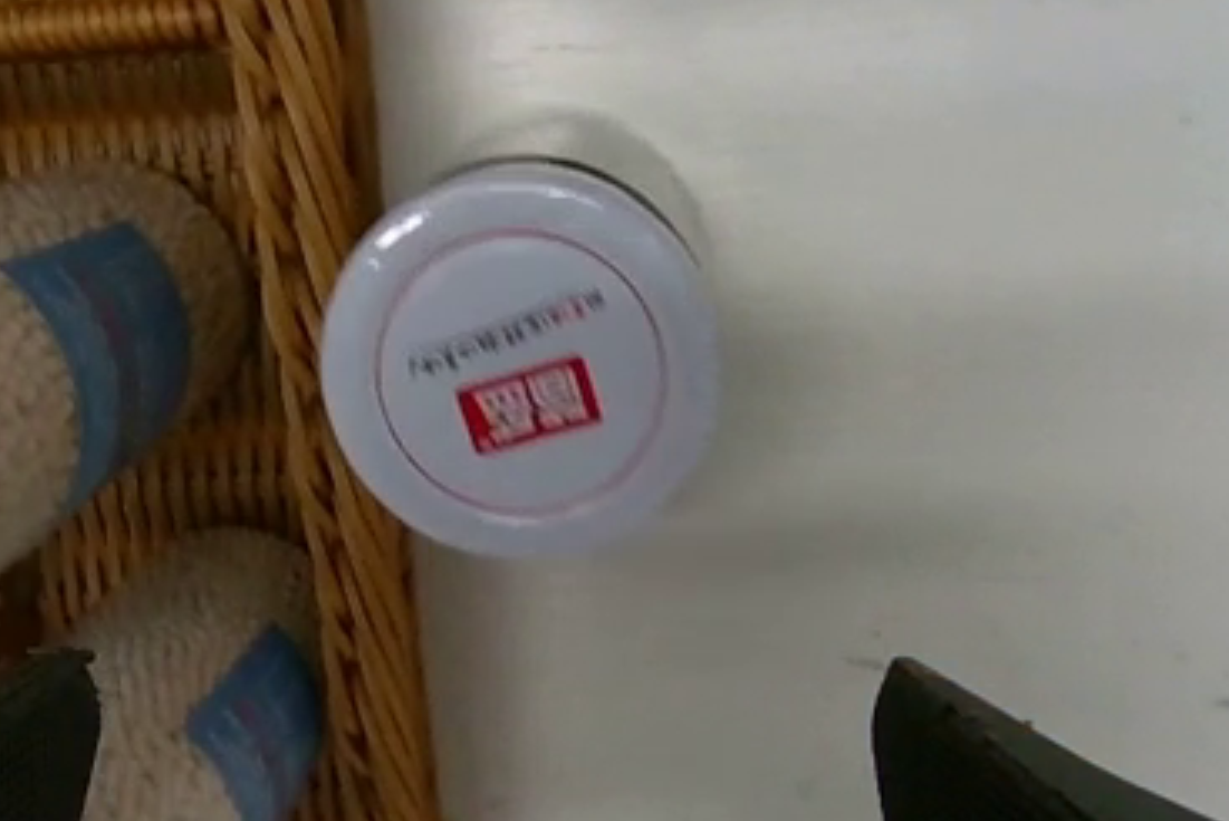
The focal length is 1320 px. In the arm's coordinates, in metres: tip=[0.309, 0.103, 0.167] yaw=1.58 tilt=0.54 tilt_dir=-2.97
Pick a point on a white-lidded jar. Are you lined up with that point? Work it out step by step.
White-lidded jar: at (517, 343)
Going straight down, the gripper lands at: (537, 508)
Offset right in the picture ≈ -0.004 m
Offset up in the picture ≈ 0.026 m
Picture right, in the arm's axes = (cos(yaw), sin(yaw)) = (cos(1.58), sin(1.58)) = (-0.009, 1.000)
Picture up, in the arm's axes = (-sin(yaw), cos(yaw)) = (-1.000, -0.009)
Move = offset right × picture right + offset up × picture up = -0.004 × (-0.009, 1.000) + 0.026 × (-1.000, -0.009) = (-0.026, -0.004) m
Goal = tip + move = (0.309, 0.103) + (-0.026, -0.004) = (0.283, 0.099) m
Distance to move = √((-0.026)² + (-0.004)²) = 0.026 m
Lined up (within 0.02 m)? 0.026 ≥ 0.02, so no
